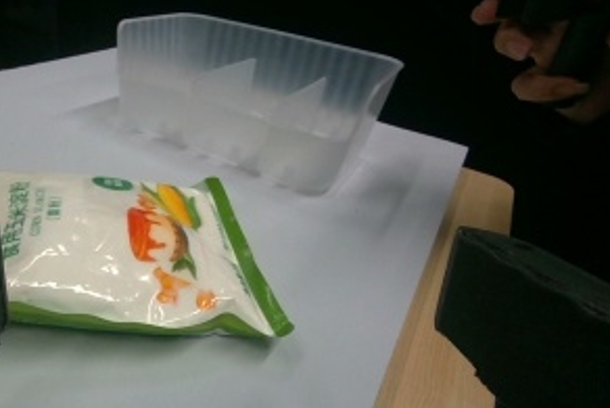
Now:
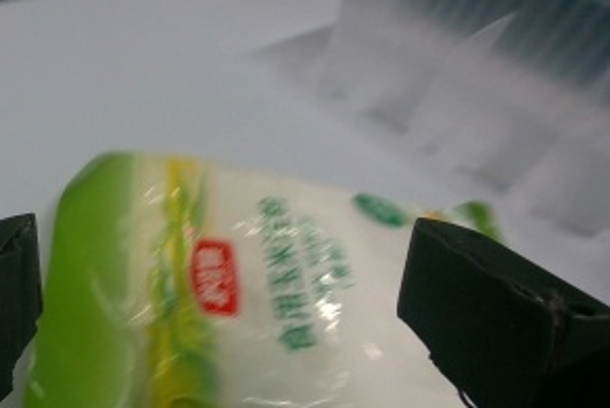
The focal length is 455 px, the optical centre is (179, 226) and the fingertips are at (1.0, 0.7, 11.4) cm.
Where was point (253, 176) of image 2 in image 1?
[12, 173]
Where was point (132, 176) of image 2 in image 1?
out of view
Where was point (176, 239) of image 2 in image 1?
out of view
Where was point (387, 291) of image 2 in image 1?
[89, 220]
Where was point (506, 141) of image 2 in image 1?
[253, 143]
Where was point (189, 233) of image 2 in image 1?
out of view
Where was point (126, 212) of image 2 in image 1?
out of view
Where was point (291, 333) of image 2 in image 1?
[7, 250]
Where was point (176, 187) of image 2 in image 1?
out of view
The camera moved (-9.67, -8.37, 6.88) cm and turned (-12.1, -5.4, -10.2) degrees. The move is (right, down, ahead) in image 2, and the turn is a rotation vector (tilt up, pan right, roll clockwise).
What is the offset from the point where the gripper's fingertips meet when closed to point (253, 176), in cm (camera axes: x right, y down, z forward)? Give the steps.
In image 1: (12, 173)
Lens distortion: small
Corrected for the turn = (12, 173) rotated by (12.1, 5.4, 10.2) degrees = (72, 49)
Parallax in x = 72 - 253 = -181 px
Pixels from centre = 72 - 179 = -107 px
Depth = (focal length * move right - pixels from centre * move ahead) / parallax = (455 * (-9.67) - (-107) * 6.88) / (-181) = (-4399.85 - (-736.16)) / (-181) = -3663.69 / (-181) = 20.2 cm
Right of the camera = (x - centre x) * depth / focal length = (253 - 179) * 20.2 / 455 = 3.3 cm
Down from the camera = (y - centre y) * depth / focal length = (176 - 226) * 20.2 / 455 = -2.2 cm
Offset = (right, down, depth) - fingertips = (3.3, -2.2, 20.2) - (1.0, 0.7, 11.4) = (2.3, -2.9, 8.8) cm
Between the fingers? no
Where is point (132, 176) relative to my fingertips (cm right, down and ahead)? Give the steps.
In image 1: out of view, so can't triangulate
Depth ≈ 20.3 cm
Right of the camera = (x - centre x) * depth / focal length = (132 - 179) * 20.3 / 455 = -2.1 cm
Down from the camera = (y - centre y) * depth / focal length = (176 - 226) * 20.3 / 455 = -2.2 cm
Offset = (right, down, depth) - fingertips = (-2.1, -2.2, 20.3) - (1.0, 0.7, 11.4) = (-3.1, -2.9, 8.9) cm
Between the fingers? no
